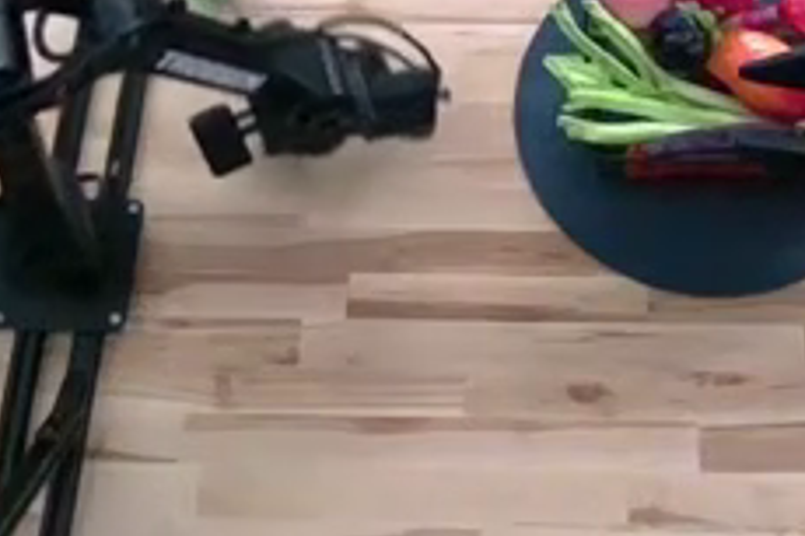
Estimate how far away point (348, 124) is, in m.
0.908
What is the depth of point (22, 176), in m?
0.826
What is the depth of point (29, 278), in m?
0.921
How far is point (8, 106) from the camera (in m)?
0.707
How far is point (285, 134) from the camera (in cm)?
91.5
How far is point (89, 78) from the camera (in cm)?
73.4
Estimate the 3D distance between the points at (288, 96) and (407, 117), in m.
0.132
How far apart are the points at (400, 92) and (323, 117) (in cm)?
9.6
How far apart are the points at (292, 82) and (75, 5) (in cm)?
16.9
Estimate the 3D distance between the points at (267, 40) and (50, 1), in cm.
15.7
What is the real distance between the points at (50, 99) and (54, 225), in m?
0.216
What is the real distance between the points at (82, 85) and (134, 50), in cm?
4.0
